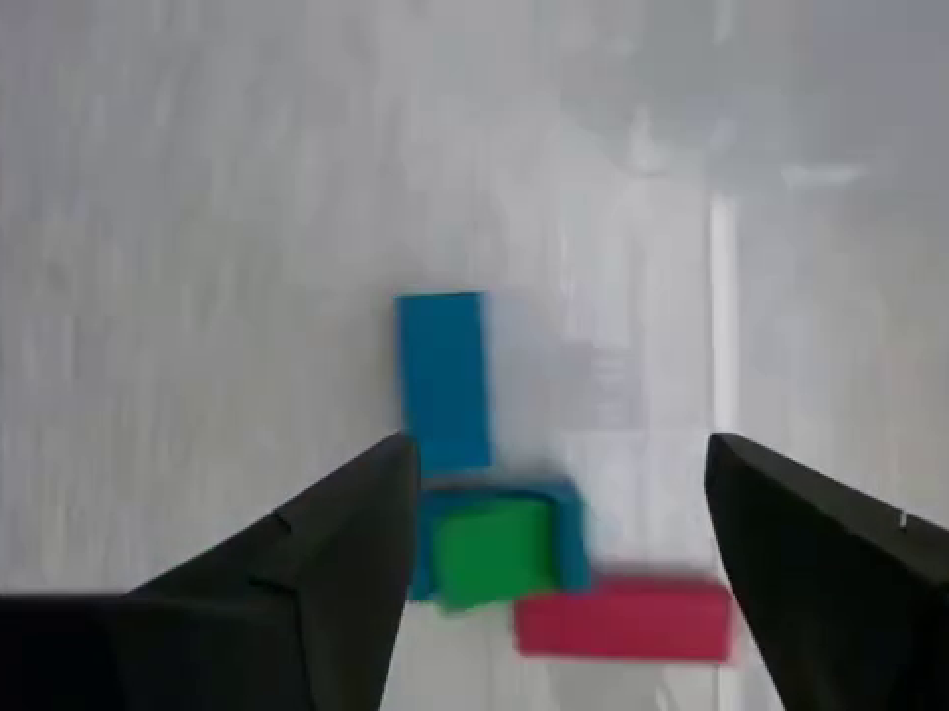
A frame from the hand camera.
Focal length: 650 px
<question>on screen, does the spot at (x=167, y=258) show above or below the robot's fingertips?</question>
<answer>above</answer>
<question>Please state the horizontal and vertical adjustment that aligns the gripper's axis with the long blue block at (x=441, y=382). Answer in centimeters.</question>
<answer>left 3.0 cm, then down 2.8 cm</answer>
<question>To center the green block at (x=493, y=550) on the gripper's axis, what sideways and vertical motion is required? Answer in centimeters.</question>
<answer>left 1.2 cm, then down 7.0 cm</answer>
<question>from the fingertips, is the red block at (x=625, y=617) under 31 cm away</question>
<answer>yes</answer>
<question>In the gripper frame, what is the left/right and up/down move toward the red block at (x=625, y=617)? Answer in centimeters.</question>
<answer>right 3.3 cm, then down 10.4 cm</answer>
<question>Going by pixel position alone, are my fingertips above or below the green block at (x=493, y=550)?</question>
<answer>above</answer>
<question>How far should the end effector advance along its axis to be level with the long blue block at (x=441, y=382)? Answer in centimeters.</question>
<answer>10.3 cm</answer>
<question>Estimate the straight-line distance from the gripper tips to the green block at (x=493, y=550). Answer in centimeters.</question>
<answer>9.9 cm</answer>
